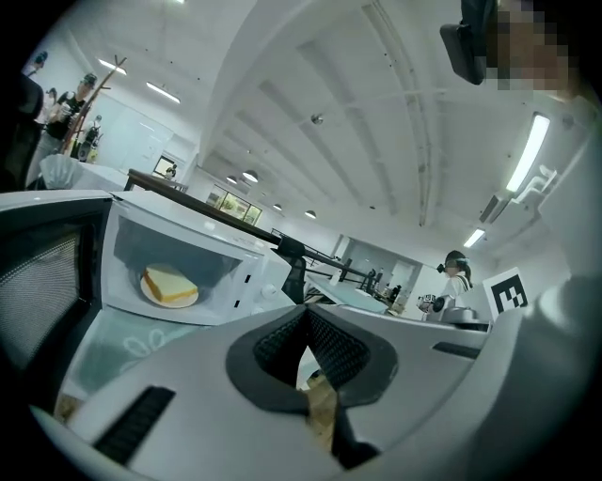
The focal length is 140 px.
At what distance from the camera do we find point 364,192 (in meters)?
4.344

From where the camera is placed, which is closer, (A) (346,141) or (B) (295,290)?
(B) (295,290)

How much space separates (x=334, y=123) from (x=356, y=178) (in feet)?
6.153

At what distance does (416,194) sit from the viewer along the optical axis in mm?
3155

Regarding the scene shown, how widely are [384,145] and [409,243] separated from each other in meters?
3.517

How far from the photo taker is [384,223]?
4.797 meters

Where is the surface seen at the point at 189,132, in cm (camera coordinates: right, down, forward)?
(-326.9, -304.6, 286.7)

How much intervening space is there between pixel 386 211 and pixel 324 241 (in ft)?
8.701

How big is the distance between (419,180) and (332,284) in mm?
3041

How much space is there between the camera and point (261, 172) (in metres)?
5.043

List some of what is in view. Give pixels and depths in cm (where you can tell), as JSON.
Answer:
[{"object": "dark door", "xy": [42, 290]}, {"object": "microwave", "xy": [253, 268], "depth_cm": 33.9}, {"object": "white plate", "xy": [149, 294]}]

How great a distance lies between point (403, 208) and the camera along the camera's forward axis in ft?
13.344

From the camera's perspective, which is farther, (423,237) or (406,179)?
(423,237)

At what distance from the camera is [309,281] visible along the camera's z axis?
1.557m

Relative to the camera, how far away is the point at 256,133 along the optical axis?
3.346 metres

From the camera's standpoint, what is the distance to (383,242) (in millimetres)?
4720

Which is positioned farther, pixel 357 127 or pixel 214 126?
pixel 357 127

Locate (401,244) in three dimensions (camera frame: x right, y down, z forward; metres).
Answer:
(3.438, 0.226, 4.415)
